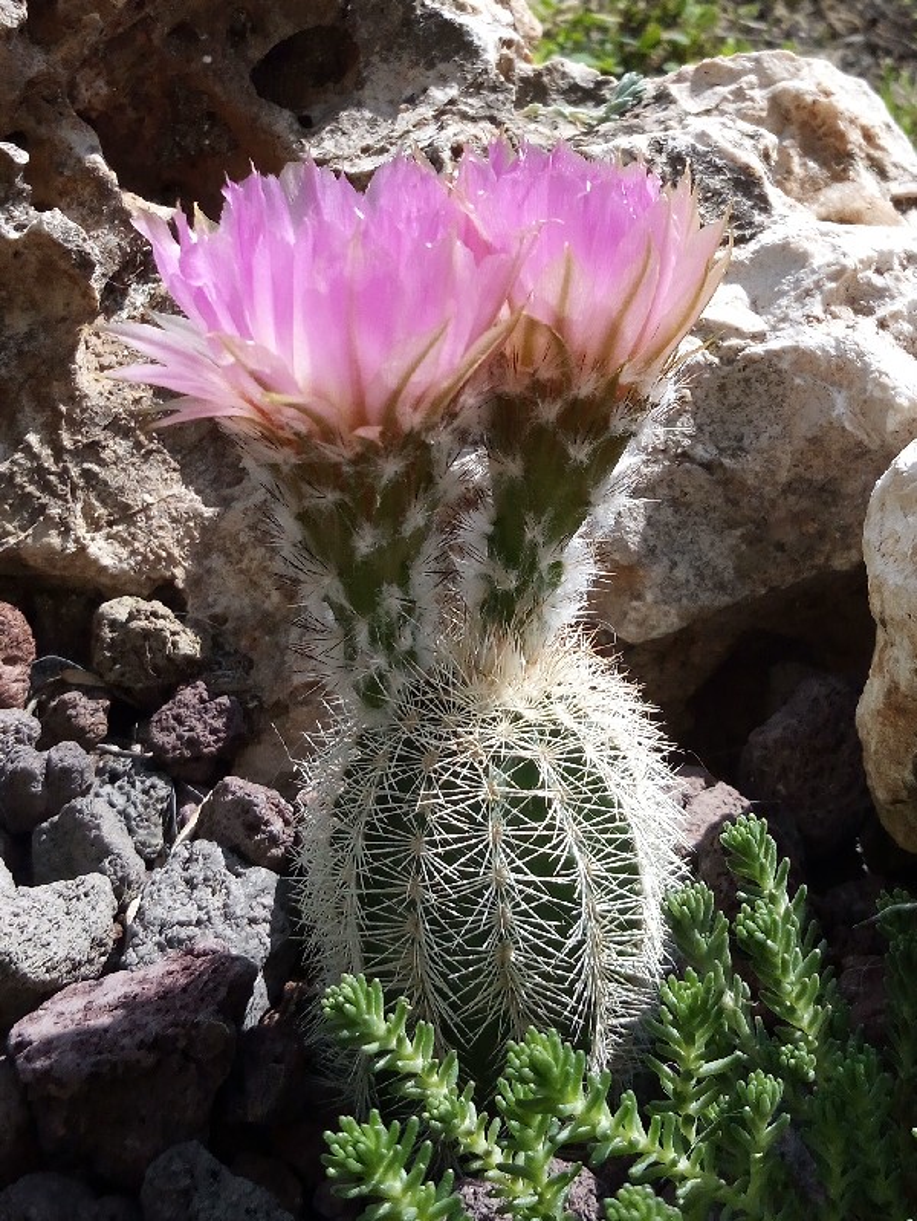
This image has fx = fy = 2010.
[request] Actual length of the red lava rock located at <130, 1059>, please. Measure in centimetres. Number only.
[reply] 3.9
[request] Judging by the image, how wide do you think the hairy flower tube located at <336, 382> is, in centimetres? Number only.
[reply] 4.9
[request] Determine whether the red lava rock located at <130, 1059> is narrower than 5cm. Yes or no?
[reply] Yes
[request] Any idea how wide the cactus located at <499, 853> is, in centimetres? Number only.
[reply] 5.2
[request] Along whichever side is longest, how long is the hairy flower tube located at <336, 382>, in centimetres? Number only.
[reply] 6.9
